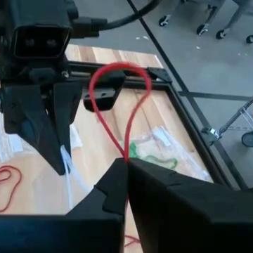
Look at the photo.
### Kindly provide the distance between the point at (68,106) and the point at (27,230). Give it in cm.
~17.5 cm

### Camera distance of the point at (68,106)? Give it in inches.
~7.9 in

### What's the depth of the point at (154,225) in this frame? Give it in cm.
~6.8 cm

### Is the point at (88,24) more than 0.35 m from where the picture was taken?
No

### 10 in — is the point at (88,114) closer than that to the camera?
No

